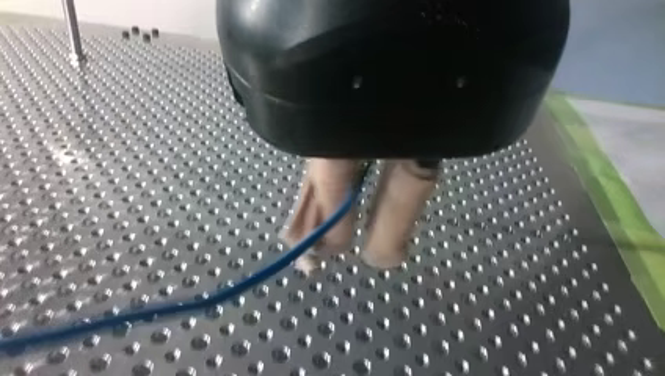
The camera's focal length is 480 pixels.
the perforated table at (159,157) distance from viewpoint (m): 0.387
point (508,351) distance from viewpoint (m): 0.256
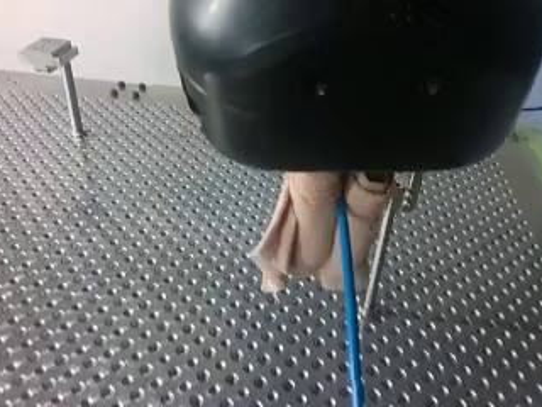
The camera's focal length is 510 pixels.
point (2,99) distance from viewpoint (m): 0.694
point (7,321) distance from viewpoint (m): 0.403
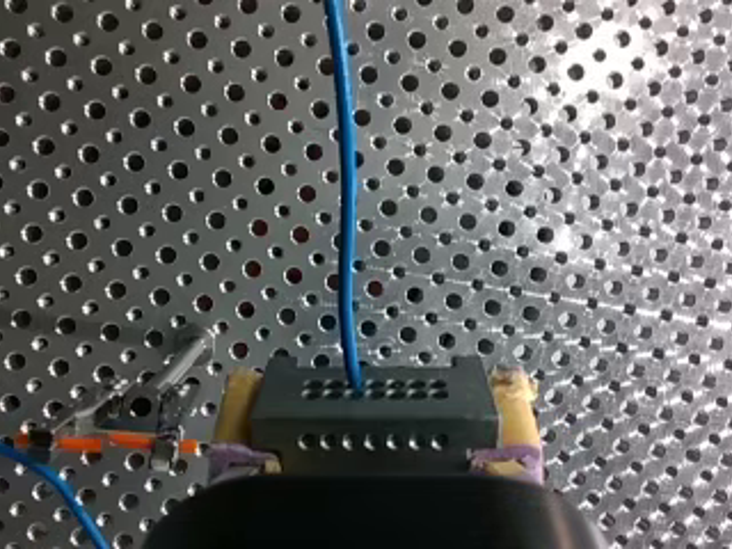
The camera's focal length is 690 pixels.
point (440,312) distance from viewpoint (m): 0.336
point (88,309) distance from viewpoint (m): 0.324
